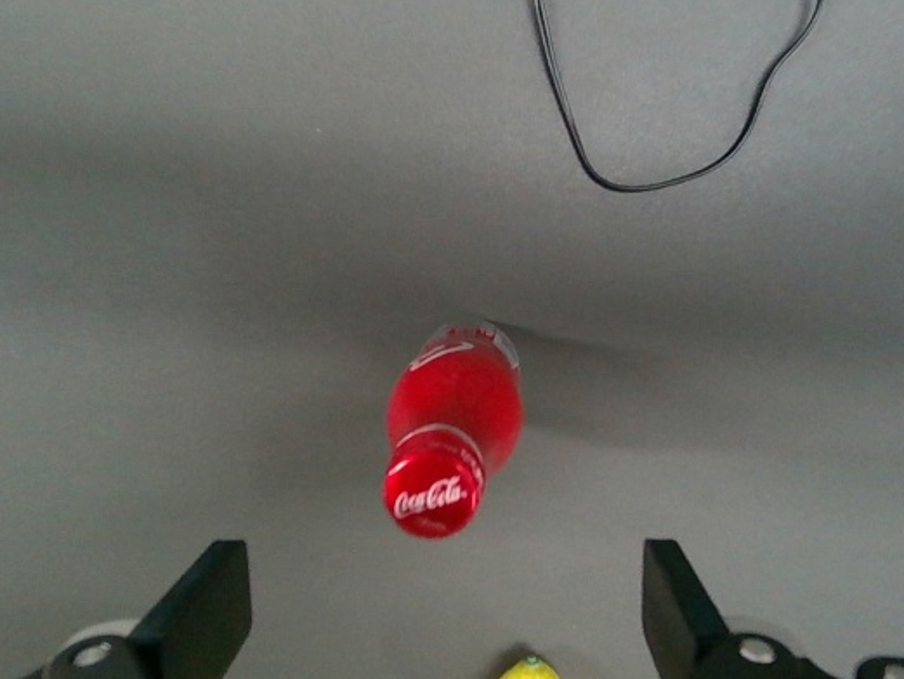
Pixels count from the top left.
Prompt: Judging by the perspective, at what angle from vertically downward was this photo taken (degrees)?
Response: About 9 degrees.

